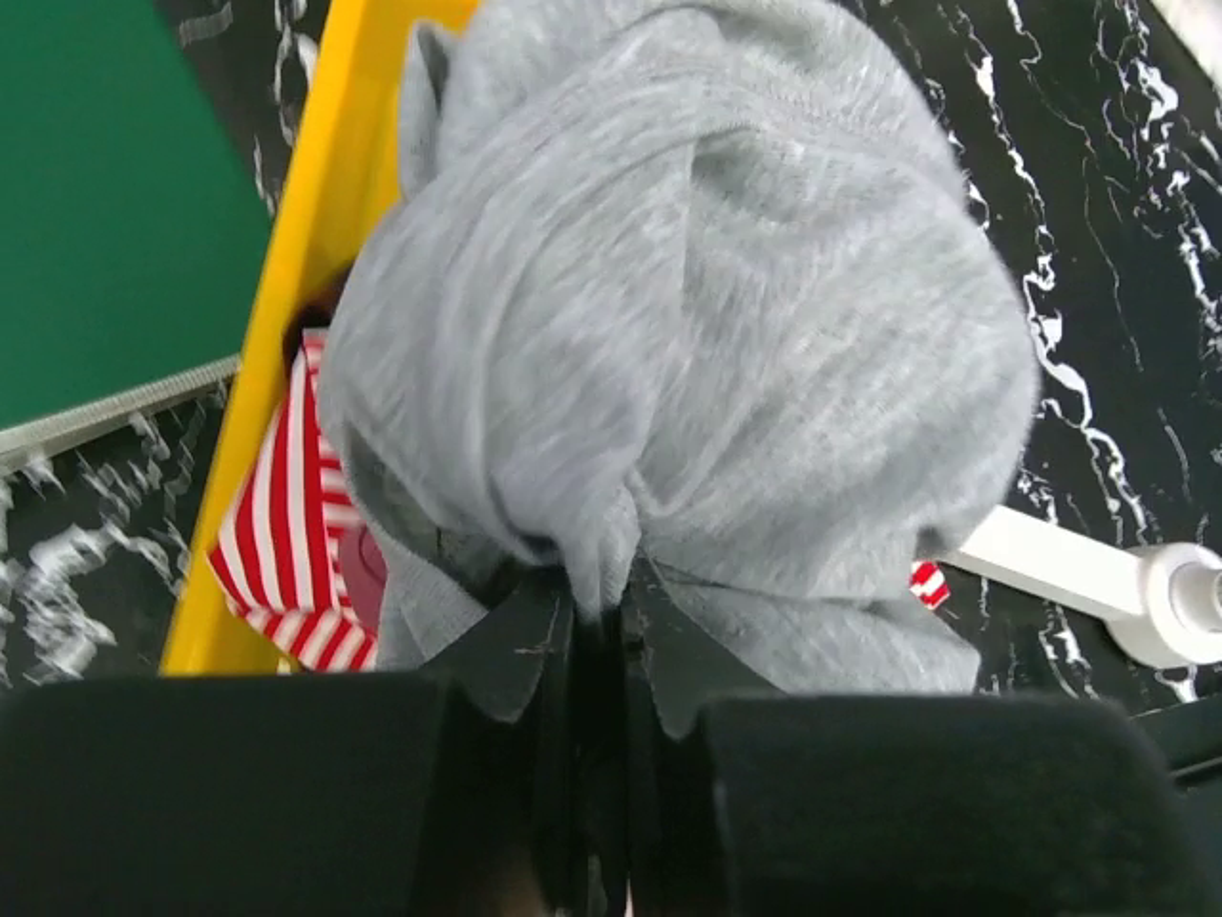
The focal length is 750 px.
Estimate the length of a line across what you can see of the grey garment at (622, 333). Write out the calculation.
Real size ≈ 11.0 cm
Opposite edges: (338, 313), (1033, 362)
Size in the image = √((1033 - 338)² + (362 - 313)²) = 697 px
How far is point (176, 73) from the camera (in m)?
0.311
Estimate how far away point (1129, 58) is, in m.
0.461
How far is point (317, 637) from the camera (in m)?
0.221
